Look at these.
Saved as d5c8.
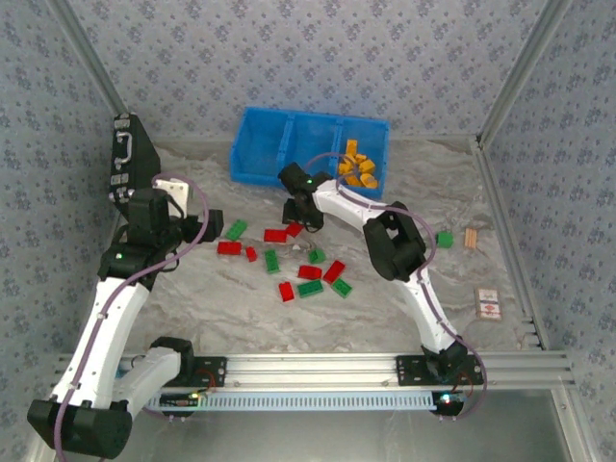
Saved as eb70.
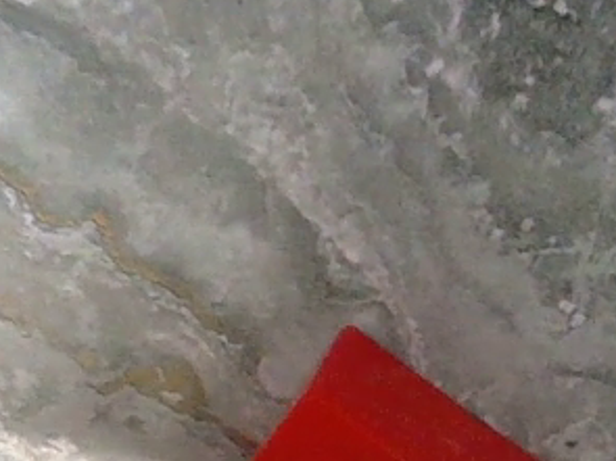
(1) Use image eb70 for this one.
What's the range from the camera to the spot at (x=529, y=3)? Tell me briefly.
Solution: It's about 8.2 cm away.
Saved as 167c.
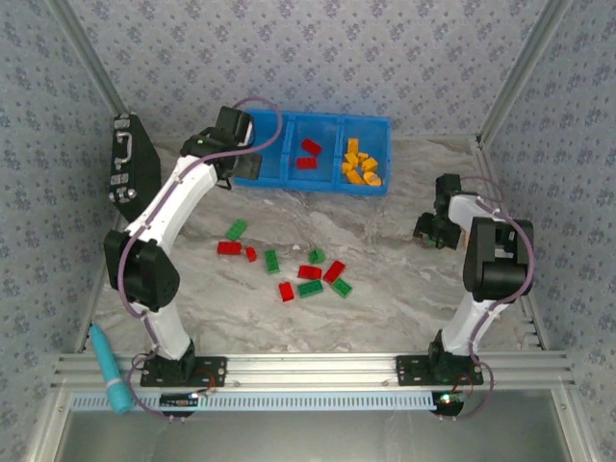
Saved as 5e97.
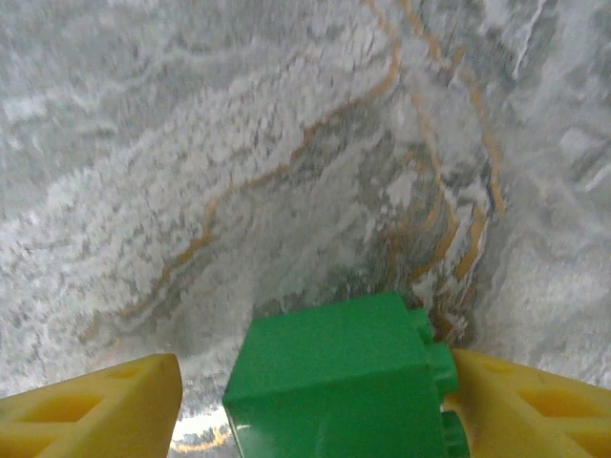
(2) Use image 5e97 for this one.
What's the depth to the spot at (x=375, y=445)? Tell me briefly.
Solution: Somewhere near 7.1 cm.
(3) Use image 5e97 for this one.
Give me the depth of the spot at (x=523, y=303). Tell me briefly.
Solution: It's 9.4 cm away.
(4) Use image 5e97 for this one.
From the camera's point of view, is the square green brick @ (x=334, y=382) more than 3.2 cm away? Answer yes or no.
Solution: Yes.
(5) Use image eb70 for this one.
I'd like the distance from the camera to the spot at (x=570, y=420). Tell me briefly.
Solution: The depth is 9.1 cm.
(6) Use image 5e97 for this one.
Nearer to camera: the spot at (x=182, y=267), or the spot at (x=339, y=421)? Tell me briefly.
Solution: Should be the spot at (x=339, y=421).
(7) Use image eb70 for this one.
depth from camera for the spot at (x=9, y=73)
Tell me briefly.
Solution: Depth: 9.9 cm.
